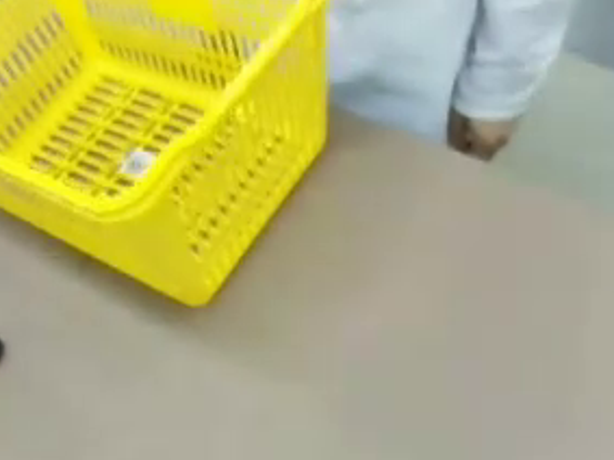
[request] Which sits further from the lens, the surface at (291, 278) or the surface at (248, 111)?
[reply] The surface at (291, 278)
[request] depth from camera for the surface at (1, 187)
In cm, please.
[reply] 59.3 cm
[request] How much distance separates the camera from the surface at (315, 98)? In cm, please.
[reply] 60.0 cm
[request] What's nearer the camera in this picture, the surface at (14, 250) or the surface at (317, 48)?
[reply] The surface at (317, 48)
